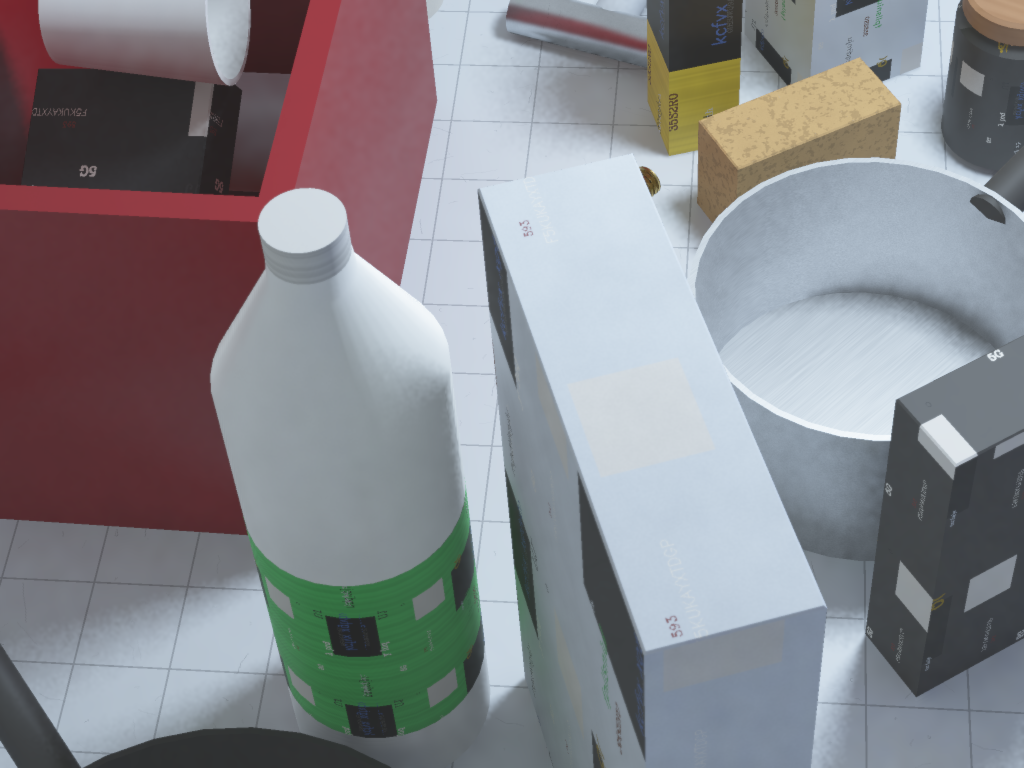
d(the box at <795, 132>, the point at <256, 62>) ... 30 cm.
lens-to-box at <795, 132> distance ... 110 cm.
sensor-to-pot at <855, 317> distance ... 110 cm.
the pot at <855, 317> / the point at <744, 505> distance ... 47 cm.
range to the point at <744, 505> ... 65 cm.
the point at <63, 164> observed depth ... 104 cm.
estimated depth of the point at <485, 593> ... 101 cm.
